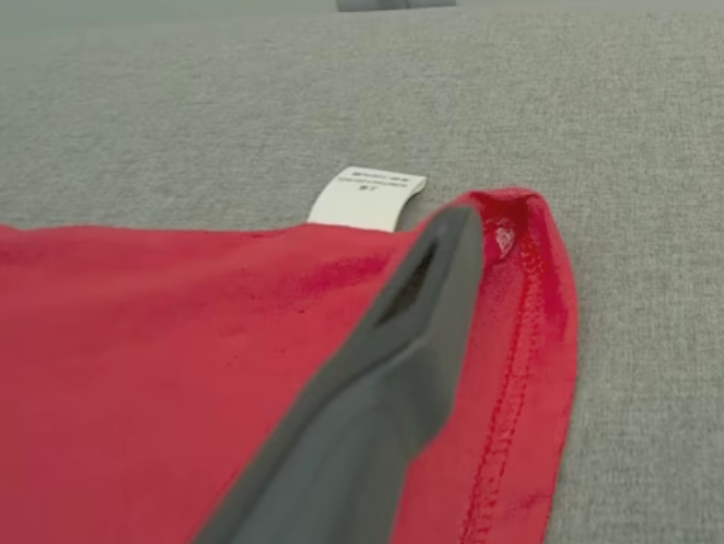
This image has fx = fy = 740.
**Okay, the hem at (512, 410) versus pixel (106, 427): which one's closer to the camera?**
hem at (512, 410)

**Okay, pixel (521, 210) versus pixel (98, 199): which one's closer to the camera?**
pixel (521, 210)

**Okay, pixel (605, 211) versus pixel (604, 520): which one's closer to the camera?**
pixel (604, 520)

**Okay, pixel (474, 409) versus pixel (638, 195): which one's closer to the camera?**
pixel (474, 409)

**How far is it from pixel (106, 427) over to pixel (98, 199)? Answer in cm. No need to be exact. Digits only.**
10

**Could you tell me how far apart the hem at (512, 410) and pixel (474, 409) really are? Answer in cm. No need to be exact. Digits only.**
1

